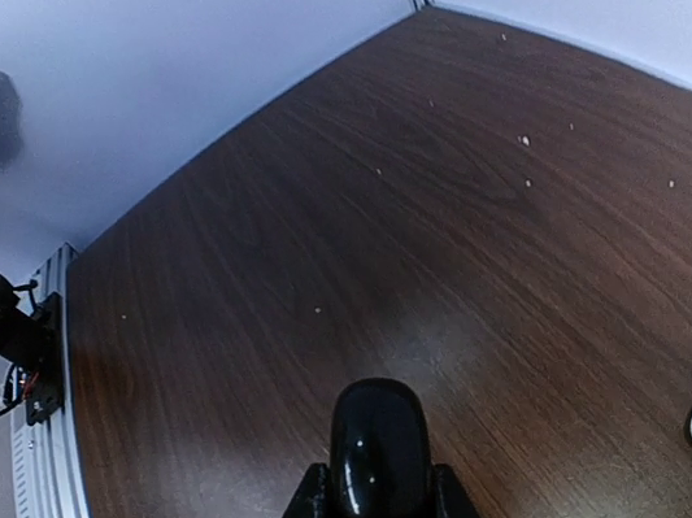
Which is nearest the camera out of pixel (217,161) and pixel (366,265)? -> pixel (366,265)
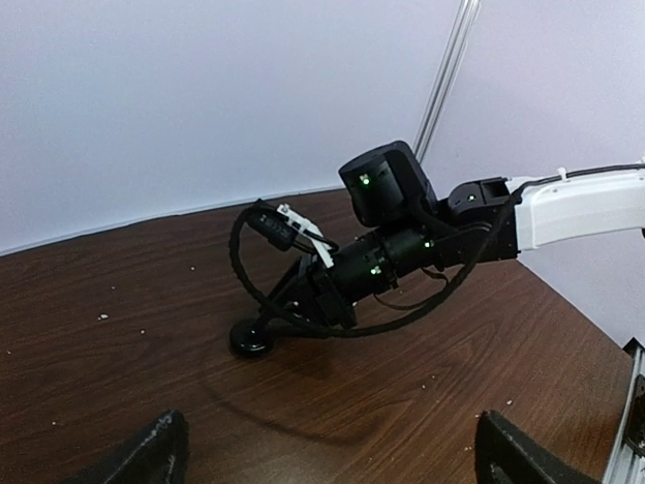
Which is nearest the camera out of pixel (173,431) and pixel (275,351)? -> pixel (173,431)
